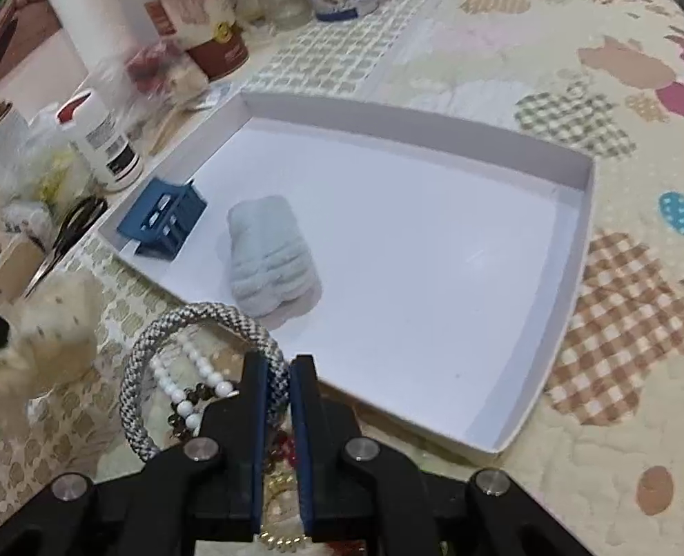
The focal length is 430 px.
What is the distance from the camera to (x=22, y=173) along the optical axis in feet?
1.15

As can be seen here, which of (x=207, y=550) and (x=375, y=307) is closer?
(x=207, y=550)

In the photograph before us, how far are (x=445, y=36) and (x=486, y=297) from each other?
0.36 metres

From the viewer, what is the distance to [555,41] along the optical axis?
39.9 centimetres

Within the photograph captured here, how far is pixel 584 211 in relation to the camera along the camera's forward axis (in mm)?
243

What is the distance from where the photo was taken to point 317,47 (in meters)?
0.49

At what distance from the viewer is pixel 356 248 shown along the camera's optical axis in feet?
0.92

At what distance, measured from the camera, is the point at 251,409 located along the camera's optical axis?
0.10m

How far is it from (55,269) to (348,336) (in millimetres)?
297

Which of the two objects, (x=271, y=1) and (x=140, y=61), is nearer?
(x=140, y=61)

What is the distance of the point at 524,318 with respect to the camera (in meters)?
0.23

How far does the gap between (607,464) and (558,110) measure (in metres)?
0.29

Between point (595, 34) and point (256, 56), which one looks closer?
point (595, 34)

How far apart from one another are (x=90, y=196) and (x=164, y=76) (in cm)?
17.0

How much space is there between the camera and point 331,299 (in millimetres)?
261

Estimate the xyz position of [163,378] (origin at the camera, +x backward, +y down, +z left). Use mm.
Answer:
(-245, 65, 111)

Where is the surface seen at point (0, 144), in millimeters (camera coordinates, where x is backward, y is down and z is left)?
(-322, -141, 356)

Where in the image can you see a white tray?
(577, 227)
